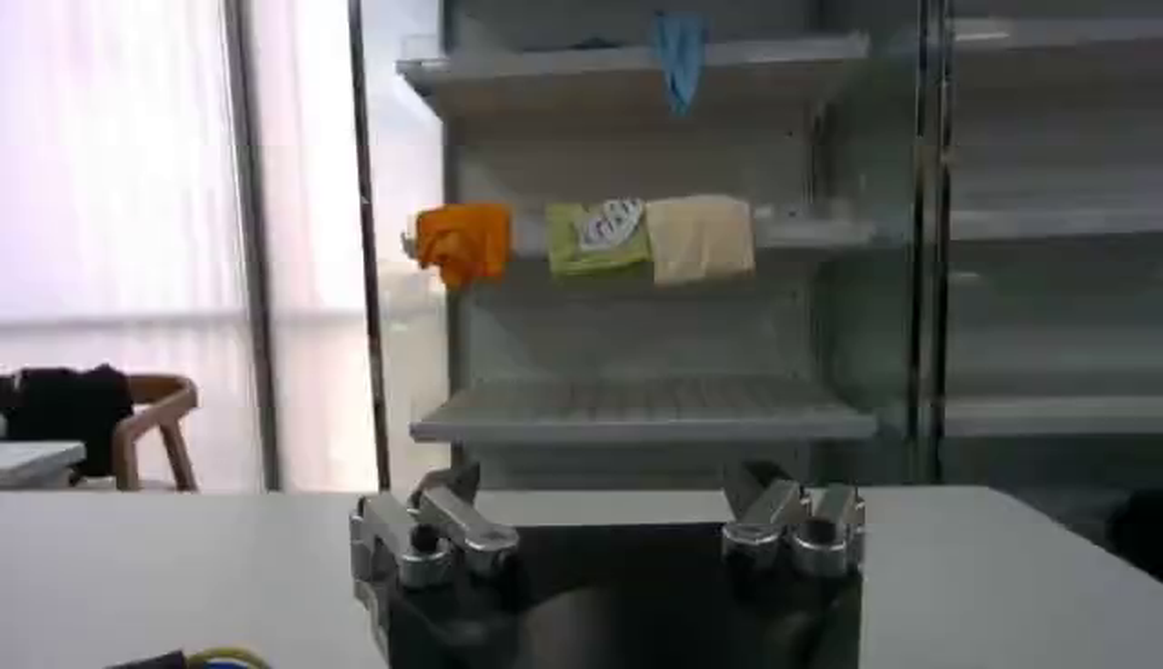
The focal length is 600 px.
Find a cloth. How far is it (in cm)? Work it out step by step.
Location: (700, 224)
Edges: (650, 244), (751, 231)
Size in pixels = sqrt((751 - 650)^2 + (244 - 231)^2) = 102 px
True size: about 18.8 cm
Distance = focal length * true size / size in pixels = 600 * 18.8 / 102 = 110.6 cm
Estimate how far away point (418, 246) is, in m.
1.174
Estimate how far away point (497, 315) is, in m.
1.553
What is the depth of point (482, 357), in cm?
156.9
